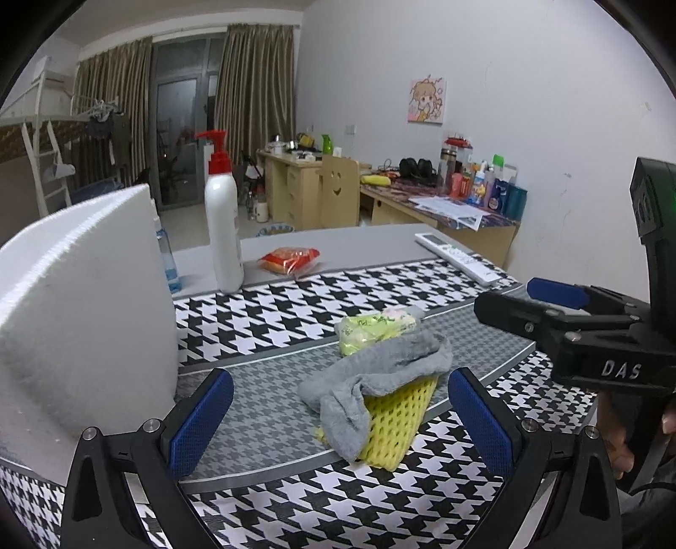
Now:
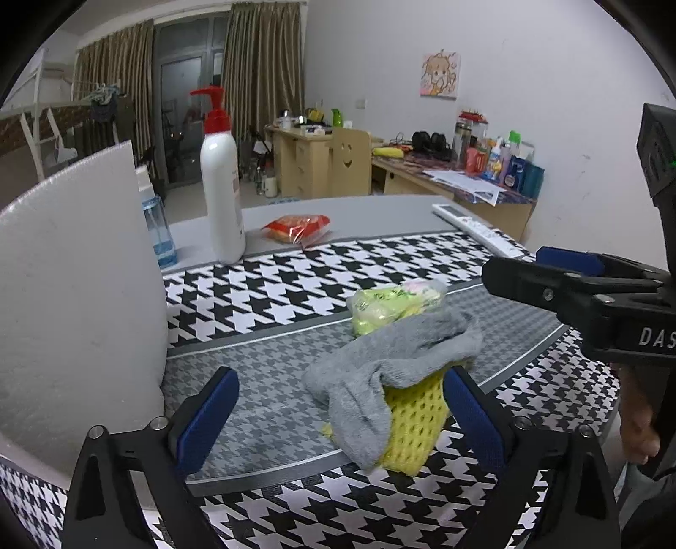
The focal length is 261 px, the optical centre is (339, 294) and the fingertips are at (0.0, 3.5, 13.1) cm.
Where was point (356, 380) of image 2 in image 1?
[342, 390]
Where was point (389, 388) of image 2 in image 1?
[368, 397]
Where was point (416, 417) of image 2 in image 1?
[393, 422]
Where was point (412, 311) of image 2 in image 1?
[391, 334]
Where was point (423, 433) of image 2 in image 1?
[399, 434]
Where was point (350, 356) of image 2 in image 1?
[337, 373]
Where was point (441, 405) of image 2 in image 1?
[415, 412]
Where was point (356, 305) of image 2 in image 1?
[342, 330]
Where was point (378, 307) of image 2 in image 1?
[361, 332]
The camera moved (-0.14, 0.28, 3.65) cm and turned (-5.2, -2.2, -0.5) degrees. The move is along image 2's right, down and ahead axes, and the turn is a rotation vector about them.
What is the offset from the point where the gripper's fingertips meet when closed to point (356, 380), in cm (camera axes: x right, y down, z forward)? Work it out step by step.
In image 1: (342, 390)
Lens distortion: too large to triangulate
Depth by eye: about 12.5 cm
Right of the camera: about 0.8 cm
Down from the camera: about 4.3 cm
Offset = (right, down, depth) - fingertips = (0.8, 4.3, 12.5) - (0.0, 3.5, 13.1) = (0.8, 0.8, -0.6) cm
Would the fingertips close on that exact spot? yes
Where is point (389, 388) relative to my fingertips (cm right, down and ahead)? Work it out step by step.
In image 1: (368, 397)
Lens distortion: too large to triangulate
Depth by eye: about 15.6 cm
Right of the camera: about 3.1 cm
Down from the camera: about 6.0 cm
Offset = (right, down, depth) - fingertips = (3.1, 6.0, 15.6) - (0.0, 3.5, 13.1) = (3.1, 2.5, 2.5) cm
Would the fingertips close on that exact spot? no
